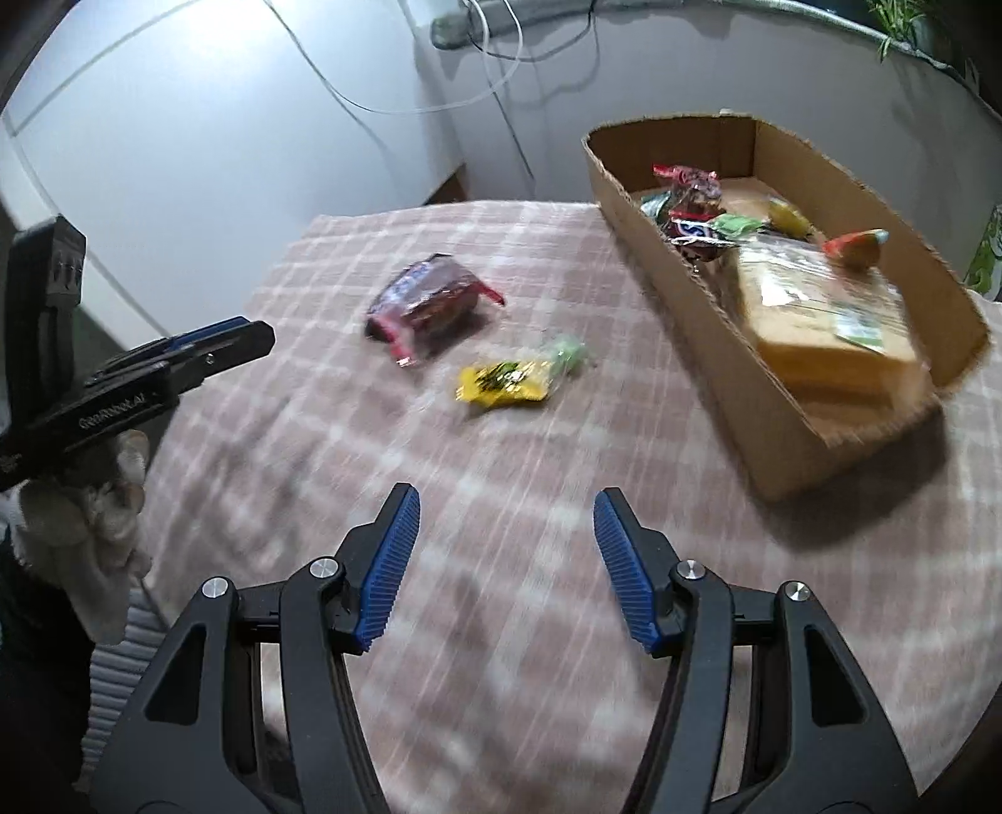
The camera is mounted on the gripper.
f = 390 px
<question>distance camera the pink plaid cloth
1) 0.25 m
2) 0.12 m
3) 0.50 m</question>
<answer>2</answer>
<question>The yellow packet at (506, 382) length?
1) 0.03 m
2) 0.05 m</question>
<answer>2</answer>
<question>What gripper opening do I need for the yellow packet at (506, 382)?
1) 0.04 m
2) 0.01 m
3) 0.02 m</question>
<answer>3</answer>
